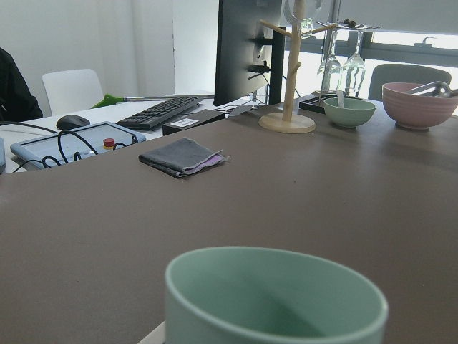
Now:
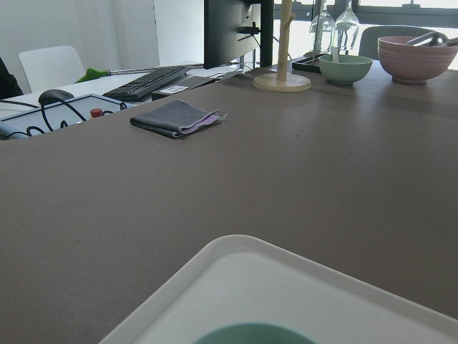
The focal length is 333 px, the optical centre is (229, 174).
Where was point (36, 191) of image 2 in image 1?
[44, 227]
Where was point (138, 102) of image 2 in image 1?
[150, 131]
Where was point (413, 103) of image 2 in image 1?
[413, 152]
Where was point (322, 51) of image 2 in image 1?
[329, 91]
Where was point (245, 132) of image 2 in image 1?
[246, 175]
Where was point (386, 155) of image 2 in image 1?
[379, 207]
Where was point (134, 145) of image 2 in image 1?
[139, 183]
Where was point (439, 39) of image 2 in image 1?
[442, 89]
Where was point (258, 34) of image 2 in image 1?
[268, 72]
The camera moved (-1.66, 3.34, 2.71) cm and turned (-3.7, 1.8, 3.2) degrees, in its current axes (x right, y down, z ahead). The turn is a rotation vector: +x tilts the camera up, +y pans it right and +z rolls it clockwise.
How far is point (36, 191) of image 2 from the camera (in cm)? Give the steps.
Same point in image 1: (44, 227)
Lens distortion: small
Corrected for the turn = (44, 227) rotated by (3.7, -1.8, -3.2) degrees = (35, 216)
Shift in y = 216 − 191 = 25 px
Pixels from centre = 216 − 174 = 42 px
Depth = (focal length × move down − pixels from centre × move ahead) ÷ shift = (333 × 3.34 − 42 × 2.71) ÷ 25 = (1112.22 − 113.82) ÷ 25 = 998.4 ÷ 25 = 39.9 cm
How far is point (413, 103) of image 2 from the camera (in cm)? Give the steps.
Same point in image 1: (413, 152)
Lens distortion: small
Corrected for the turn = (413, 152) rotated by (3.7, -1.8, -3.2) degrees = (399, 121)
Shift in y = 121 − 103 = 18 px
Pixels from centre = 121 − 174 = -53 px
Depth = (focal length × move down − pixels from centre × move ahead) ÷ shift = (333 × 3.34 − (-53) × 2.71) ÷ 18 = (1112.22 − (-143.63)) ÷ 18 = 1255.85 ÷ 18 = 69.8 cm
